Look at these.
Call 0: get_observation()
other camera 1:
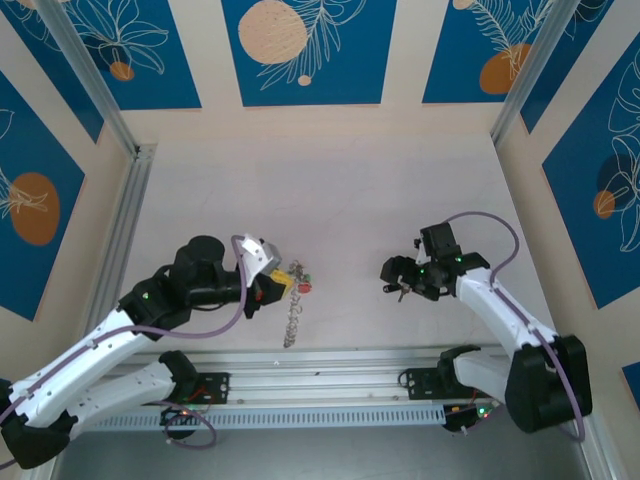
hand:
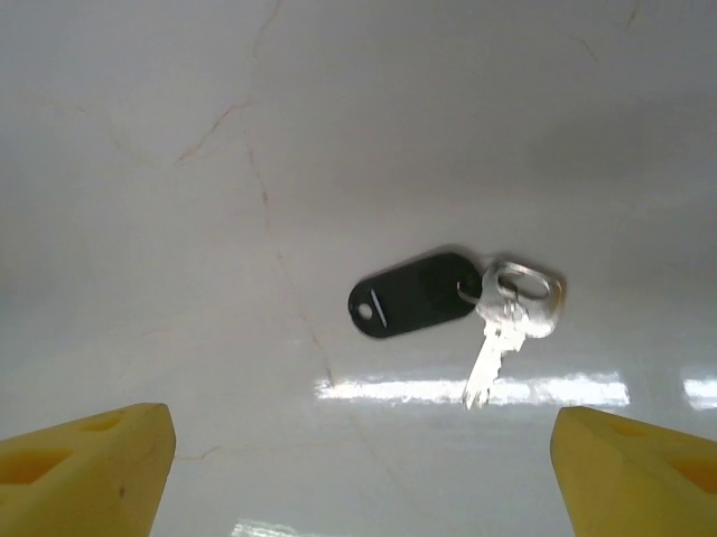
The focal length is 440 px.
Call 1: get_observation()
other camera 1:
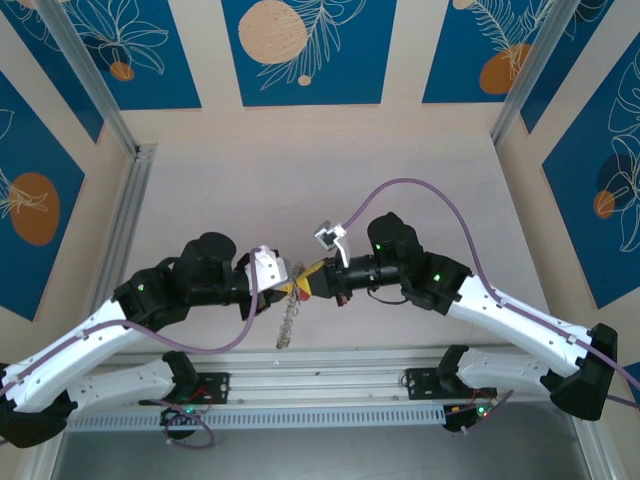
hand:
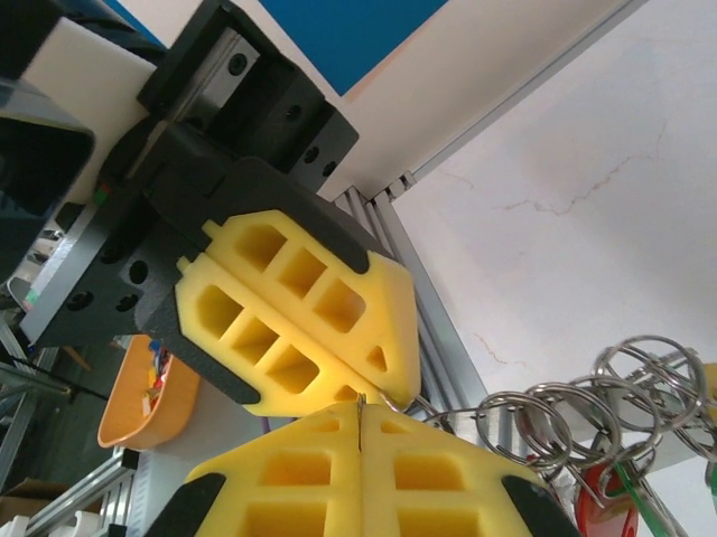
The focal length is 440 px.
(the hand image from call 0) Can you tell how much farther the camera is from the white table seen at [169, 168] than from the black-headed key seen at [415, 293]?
The white table seen at [169, 168] is 0.038 metres farther back.
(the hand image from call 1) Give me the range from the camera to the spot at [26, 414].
3.048 metres, roughly.
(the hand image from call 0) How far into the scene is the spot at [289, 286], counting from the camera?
The camera is 0.169 metres from the spot at [289, 286].
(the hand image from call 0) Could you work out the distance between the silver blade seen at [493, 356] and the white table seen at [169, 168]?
Close to 0.146 metres.
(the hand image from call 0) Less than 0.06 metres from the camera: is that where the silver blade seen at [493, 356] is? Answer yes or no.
no
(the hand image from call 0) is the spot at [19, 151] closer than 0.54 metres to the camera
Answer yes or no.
yes
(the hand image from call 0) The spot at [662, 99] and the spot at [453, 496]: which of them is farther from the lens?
It would be the spot at [453, 496].
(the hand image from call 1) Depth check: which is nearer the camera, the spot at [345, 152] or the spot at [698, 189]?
Going with the spot at [345, 152].
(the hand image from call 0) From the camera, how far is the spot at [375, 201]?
About 0.146 metres.
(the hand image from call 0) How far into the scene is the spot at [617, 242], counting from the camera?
0.119 metres, roughly.
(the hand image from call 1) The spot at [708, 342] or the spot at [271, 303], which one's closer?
It looks like the spot at [271, 303] is nearer.
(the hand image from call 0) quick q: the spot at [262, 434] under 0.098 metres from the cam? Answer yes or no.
no
